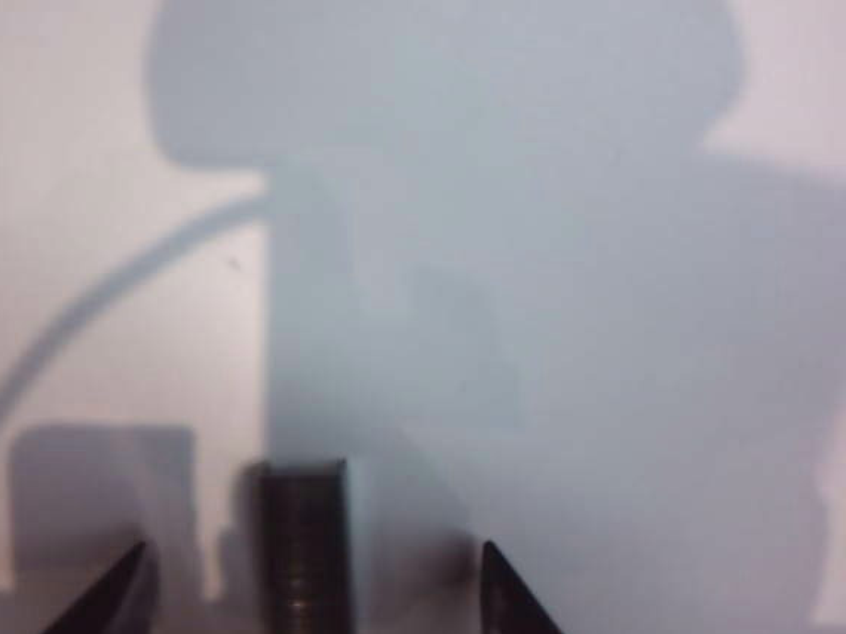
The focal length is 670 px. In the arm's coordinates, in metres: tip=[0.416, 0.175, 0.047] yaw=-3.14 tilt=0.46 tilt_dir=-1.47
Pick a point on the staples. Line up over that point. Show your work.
Staples: at (305, 556)
Where the gripper would land: (320, 546)
Error right in the picture ≈ -0.002 m
Error up in the picture ≈ -0.002 m
Picture right, in the arm's axes = (cos(yaw), sin(yaw)) = (cos(-3.14), sin(-3.14)) = (-1.000, -0.002)
Picture up, in the arm's axes = (-sin(yaw), cos(yaw)) = (0.002, -1.000)
Move = error right × picture right + error up × picture up = -0.002 × (-1.000, -0.002) + (-0.002) × (0.002, -1.000) = (0.002, 0.002) m
Target = tip + move = (0.416, 0.175) + (0.002, 0.002) = (0.418, 0.177) m
Length of the move = √(0.002² + 0.002²) = 0.003 m
Lined up before moving (within 0.02 m)? 0.003 < 0.02, so yes
